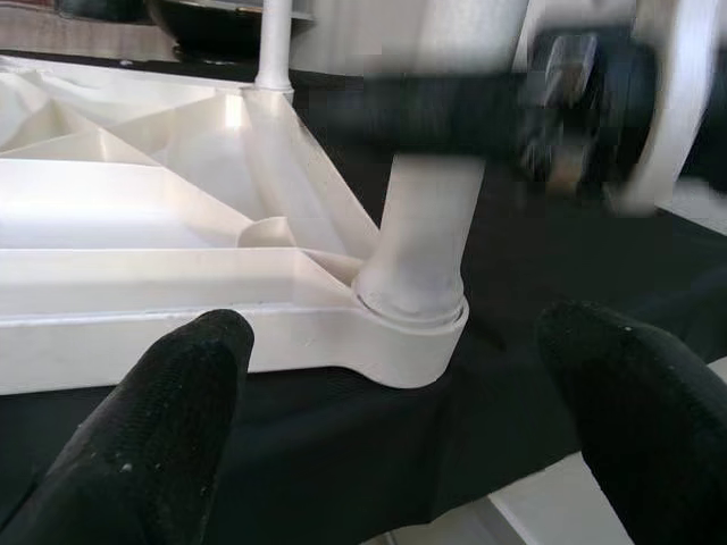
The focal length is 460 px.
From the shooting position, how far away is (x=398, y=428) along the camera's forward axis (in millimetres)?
237

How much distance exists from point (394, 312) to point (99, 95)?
0.470 metres

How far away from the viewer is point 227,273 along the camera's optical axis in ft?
0.745

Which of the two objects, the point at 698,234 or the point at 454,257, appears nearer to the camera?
the point at 454,257

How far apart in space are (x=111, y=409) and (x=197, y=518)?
0.021 m

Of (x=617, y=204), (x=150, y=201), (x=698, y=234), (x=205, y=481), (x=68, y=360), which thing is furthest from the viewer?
(x=698, y=234)

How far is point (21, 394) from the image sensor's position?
7.19 inches

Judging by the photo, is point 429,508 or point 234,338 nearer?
point 234,338

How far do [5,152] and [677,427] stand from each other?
0.374m

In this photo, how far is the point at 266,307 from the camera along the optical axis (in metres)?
0.200

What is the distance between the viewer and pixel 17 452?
0.533 feet

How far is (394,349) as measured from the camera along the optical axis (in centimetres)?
20.3

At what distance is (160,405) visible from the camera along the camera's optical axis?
6.4 centimetres

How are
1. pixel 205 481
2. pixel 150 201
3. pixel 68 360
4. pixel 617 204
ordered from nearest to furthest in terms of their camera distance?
pixel 205 481 < pixel 617 204 < pixel 68 360 < pixel 150 201

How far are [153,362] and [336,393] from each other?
5.88 inches

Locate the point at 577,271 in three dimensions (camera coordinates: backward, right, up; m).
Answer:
(-0.375, 0.168, 0.001)

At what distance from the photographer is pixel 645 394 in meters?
0.068

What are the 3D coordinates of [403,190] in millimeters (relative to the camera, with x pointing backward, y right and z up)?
(-180, 13, 32)

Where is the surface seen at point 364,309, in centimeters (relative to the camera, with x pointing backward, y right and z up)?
(-20.1, -0.3, -1.5)

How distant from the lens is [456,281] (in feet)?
0.662

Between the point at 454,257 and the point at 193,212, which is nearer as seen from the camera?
the point at 454,257

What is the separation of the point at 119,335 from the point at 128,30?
4.363 feet

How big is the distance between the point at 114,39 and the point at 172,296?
1.350 meters
